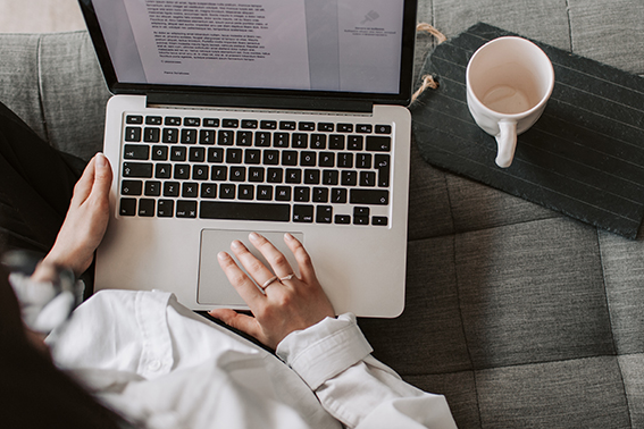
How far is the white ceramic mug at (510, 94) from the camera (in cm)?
65.0
